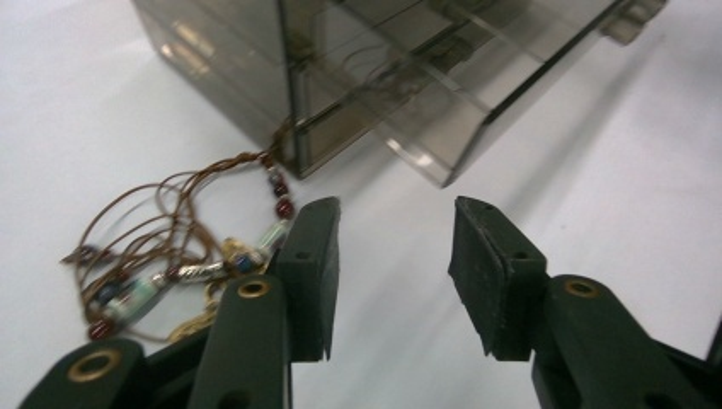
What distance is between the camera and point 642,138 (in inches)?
8.95

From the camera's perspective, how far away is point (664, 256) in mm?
186

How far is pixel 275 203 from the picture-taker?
7.13 inches

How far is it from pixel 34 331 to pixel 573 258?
237mm

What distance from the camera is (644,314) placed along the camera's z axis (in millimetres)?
170

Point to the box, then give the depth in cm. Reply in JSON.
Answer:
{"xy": [256, 77], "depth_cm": 14.7}

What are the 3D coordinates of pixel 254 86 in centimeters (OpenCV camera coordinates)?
(-4.3, -4.9, 15.3)

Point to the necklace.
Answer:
(171, 256)

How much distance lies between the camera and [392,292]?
16.4 centimetres

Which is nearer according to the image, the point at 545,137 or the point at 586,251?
the point at 586,251

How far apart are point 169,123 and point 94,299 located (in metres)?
0.099

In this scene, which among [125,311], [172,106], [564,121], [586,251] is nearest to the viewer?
[125,311]

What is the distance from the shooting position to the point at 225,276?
155 millimetres

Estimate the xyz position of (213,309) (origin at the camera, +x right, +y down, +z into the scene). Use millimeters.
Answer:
(-60, 44, 152)

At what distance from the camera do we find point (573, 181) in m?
0.206

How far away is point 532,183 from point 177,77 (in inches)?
8.40

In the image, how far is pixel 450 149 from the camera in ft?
0.334

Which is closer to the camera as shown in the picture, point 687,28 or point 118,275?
point 118,275

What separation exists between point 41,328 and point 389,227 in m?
0.149
